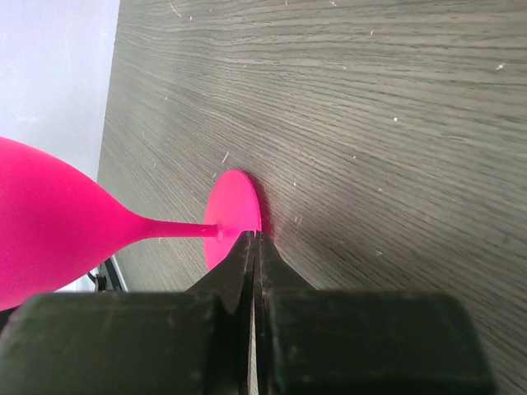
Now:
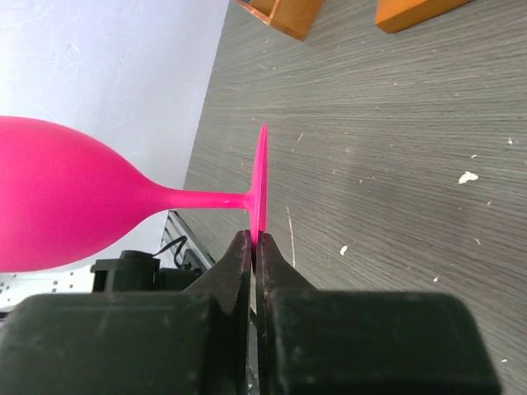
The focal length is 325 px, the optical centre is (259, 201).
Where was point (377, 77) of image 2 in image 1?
[358, 92]
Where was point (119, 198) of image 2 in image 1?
moved
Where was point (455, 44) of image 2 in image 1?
out of view
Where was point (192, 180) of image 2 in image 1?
[106, 159]
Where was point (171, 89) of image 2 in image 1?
[65, 26]
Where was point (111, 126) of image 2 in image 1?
out of view
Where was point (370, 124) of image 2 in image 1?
[340, 190]
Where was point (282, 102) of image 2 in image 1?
[201, 84]
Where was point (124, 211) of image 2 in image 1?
moved
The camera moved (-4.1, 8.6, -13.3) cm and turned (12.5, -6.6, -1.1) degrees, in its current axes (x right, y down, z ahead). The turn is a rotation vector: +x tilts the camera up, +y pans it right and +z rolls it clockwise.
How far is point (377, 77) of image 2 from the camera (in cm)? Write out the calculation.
Same point in image 1: (358, 92)
Lens distortion: small
Without the rotation = (358, 92) rotated by (-12.5, 6.6, 1.1) degrees = (396, 166)
Shift in y = 166 − 77 = 89 px
Pixels from centre = 166 − 201 = -35 px
Depth = (focal length × move down − pixels from centre × move ahead) / shift = (325 × 8.6 − (-35) × (-13.3)) / 89 = (2795 − 465.5) / 89 = 2329.5 / 89 = 26.2 cm
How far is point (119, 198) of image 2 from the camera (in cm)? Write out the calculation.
Same point in image 1: it moved, so can't triangulate
Depth by eye ≈ 15.0 cm
